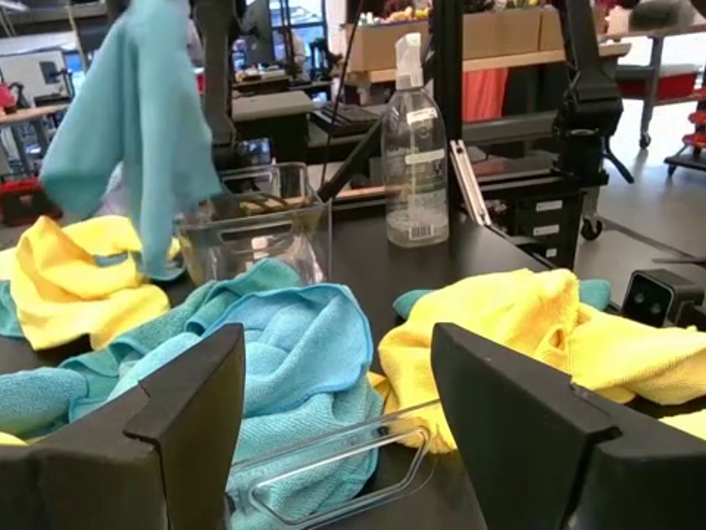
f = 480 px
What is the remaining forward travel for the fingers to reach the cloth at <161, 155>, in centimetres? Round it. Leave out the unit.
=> 39
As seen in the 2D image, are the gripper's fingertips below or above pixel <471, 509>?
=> above
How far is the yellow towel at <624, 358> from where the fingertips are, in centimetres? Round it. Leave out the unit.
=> 30
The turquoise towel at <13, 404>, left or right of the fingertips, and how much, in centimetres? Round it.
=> 20 left
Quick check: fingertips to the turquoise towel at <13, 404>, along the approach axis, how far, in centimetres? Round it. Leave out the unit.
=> 17
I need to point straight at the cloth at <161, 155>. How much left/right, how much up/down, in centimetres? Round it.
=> 15 left, then 0 up
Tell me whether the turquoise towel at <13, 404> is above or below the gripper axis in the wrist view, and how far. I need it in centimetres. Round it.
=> 14 down
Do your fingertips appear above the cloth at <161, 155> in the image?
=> no
